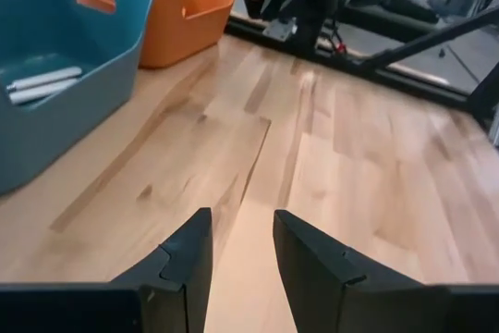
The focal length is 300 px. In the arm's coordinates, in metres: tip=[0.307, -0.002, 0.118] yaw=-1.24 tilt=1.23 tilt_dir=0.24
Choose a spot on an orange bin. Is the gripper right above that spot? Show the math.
Orange bin: pixel (187, 22)
Going straight down, the gripper lands: below the image
Error right in the image ≈ -0.045 m
Error up in the image ≈ 0.390 m
Image right, in the arm's axes = (cos(yaw), sin(yaw)) = (cos(-1.24), sin(-1.24)) = (0.325, -0.946)
Image up, in the arm's axes = (-sin(yaw), cos(yaw)) = (0.946, 0.325)
Move = error right × image right + error up × image up = -0.045 × (0.325, -0.946) + 0.390 × (0.946, 0.325) = (0.354, 0.169) m
Goal = tip + move = (0.307, -0.002) + (0.354, 0.169) = (0.661, 0.167) m
Length of the move = √(0.354² + 0.169²) = 0.392 m
Lined up (within 0.02 m)? 0.392 ≥ 0.02, so no
